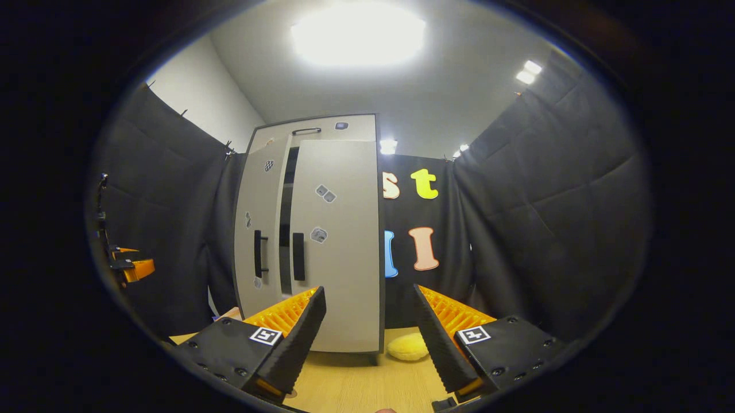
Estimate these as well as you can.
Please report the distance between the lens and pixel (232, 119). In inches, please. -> 61.3 in
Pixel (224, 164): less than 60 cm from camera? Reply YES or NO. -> NO
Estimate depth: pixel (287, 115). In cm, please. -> 226.3 cm
